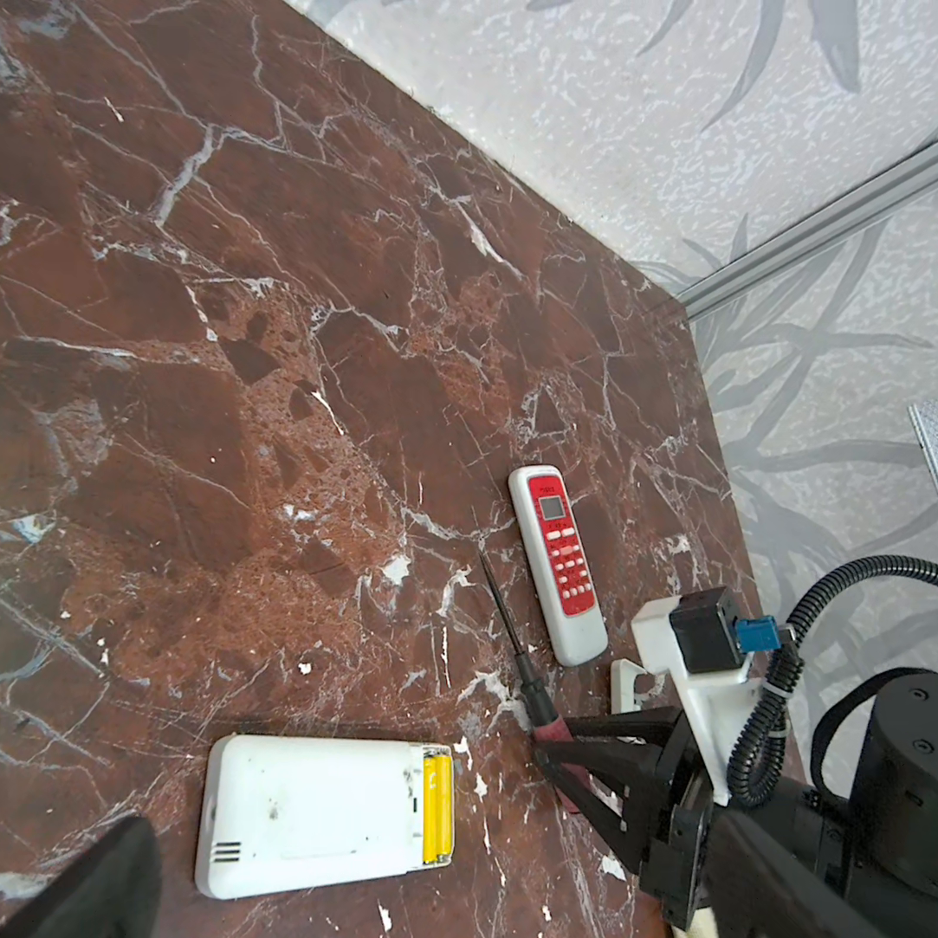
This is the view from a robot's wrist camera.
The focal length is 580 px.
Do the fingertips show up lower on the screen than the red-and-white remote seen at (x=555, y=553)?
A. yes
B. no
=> A. yes
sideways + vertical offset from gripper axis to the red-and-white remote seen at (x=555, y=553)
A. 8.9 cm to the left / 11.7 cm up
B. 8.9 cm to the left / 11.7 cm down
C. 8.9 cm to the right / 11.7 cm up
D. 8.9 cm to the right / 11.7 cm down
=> D. 8.9 cm to the right / 11.7 cm down
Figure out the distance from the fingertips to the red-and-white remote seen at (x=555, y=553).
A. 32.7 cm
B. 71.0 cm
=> A. 32.7 cm
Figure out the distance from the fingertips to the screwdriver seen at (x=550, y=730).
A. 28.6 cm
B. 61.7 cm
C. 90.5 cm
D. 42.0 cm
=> A. 28.6 cm
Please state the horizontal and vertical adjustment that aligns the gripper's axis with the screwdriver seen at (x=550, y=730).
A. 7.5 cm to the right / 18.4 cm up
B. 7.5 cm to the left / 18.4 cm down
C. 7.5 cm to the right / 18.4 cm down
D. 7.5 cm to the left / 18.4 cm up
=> C. 7.5 cm to the right / 18.4 cm down
